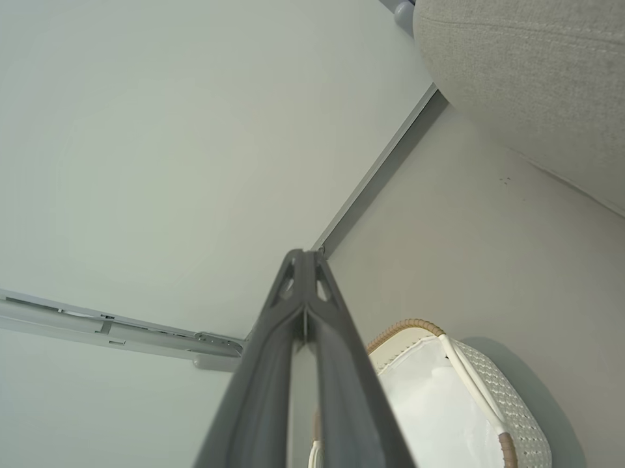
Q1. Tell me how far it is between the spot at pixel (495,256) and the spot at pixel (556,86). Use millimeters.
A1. 363 millimeters

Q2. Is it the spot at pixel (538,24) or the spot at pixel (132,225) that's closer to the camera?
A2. The spot at pixel (538,24)

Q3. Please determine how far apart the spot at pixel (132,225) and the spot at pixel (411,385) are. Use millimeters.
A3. 662 millimeters

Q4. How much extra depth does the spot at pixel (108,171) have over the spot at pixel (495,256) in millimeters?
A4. 109 millimeters

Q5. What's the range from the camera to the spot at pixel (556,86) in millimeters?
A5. 217 millimeters

